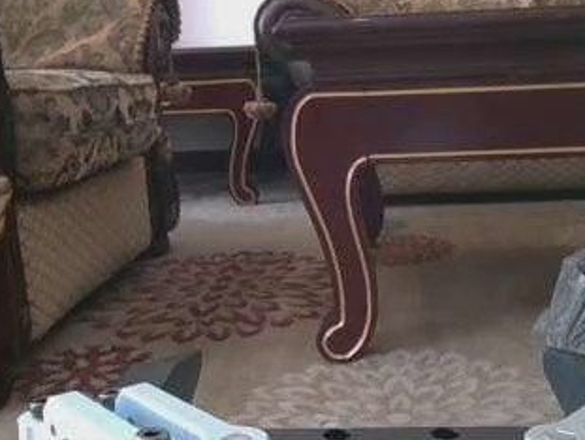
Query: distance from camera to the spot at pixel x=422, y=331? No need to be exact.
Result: 124 centimeters
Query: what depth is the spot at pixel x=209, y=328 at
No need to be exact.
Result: 131 centimeters
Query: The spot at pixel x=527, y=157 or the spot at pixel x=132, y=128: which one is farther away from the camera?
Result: the spot at pixel x=132, y=128
